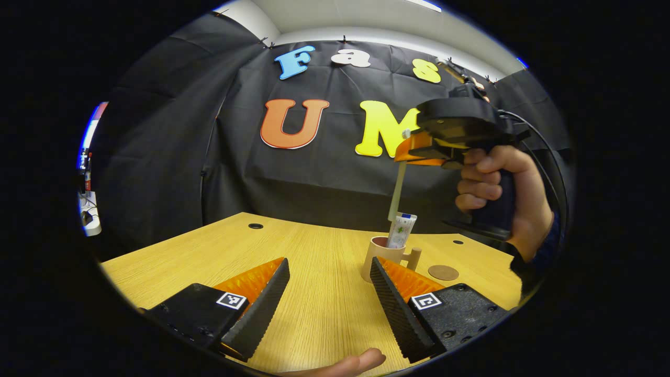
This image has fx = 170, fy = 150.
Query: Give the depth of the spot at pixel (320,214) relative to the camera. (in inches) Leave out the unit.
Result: 25.9
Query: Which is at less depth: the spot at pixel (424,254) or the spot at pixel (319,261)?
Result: spot at pixel (319,261)
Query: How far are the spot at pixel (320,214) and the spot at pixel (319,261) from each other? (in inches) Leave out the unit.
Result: 12.1
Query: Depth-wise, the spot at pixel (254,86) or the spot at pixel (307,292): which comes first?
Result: spot at pixel (307,292)
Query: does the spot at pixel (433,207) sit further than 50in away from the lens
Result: Nope.
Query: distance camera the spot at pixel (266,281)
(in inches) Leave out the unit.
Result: 3.8
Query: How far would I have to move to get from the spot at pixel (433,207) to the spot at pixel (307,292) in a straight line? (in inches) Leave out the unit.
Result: 25.8
